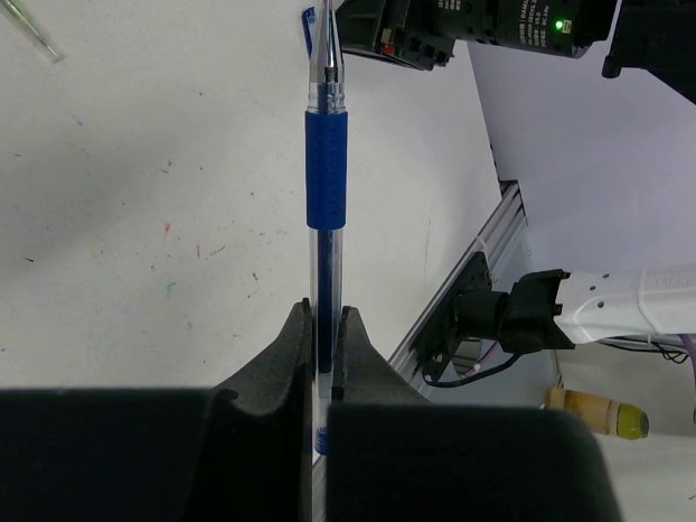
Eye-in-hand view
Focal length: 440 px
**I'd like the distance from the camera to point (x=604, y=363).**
approximately 972 millimeters

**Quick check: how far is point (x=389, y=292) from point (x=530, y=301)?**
approximately 158 millimeters

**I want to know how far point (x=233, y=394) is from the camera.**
approximately 75 millimeters

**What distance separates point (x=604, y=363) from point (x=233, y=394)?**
approximately 1097 millimeters

